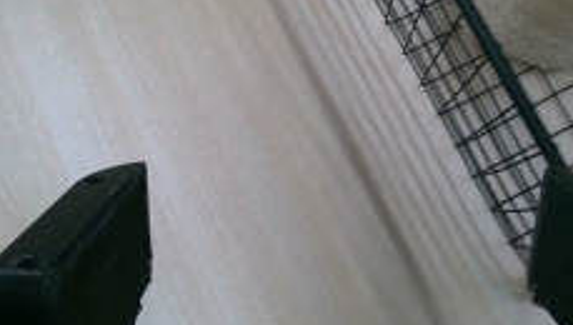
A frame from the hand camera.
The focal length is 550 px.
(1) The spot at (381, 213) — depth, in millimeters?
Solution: 200 millimeters
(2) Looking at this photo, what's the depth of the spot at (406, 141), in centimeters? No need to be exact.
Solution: 20 centimeters
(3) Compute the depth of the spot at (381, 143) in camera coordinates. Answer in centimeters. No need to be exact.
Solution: 20 centimeters
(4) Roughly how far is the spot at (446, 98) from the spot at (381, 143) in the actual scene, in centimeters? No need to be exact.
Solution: 3 centimeters
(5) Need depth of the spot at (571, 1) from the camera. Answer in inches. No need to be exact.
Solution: 6 inches
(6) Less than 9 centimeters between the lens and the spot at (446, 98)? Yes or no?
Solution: No
